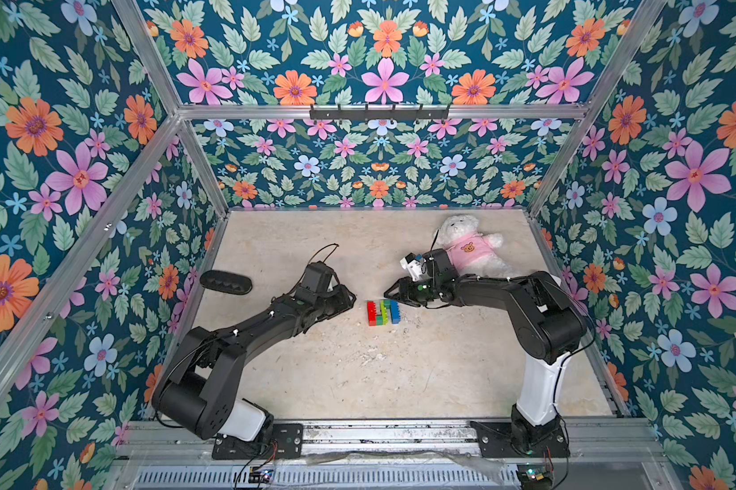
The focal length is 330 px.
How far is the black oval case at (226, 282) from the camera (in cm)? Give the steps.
Edges: (199, 277), (253, 286)
Real size ≈ 17.2 cm
Apparent size = √((253 - 199)² + (286 - 277)²) = 55 px
Depth = focal length × real size / apparent size = 330 × 17.2 / 55 = 103.2 cm
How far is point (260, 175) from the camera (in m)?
1.14
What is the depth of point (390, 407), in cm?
80.1
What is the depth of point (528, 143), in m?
1.05
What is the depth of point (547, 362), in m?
0.54
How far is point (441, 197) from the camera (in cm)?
122.6
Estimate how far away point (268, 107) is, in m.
0.94
